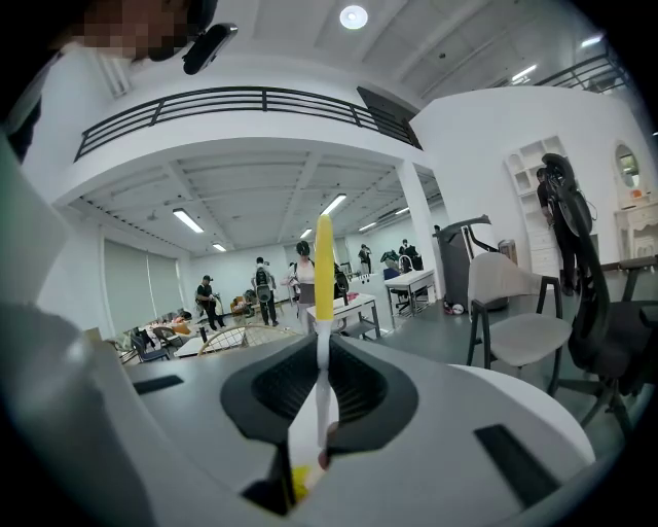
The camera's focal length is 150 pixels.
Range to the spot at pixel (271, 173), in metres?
2.351 m.
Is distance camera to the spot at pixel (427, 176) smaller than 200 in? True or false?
True.
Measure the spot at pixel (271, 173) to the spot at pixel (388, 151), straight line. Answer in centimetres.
192.2 cm.
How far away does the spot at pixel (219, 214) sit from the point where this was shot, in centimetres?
317.3 cm.
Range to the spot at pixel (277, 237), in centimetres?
536.1 cm.
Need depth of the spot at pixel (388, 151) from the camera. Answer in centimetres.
206.7 cm.
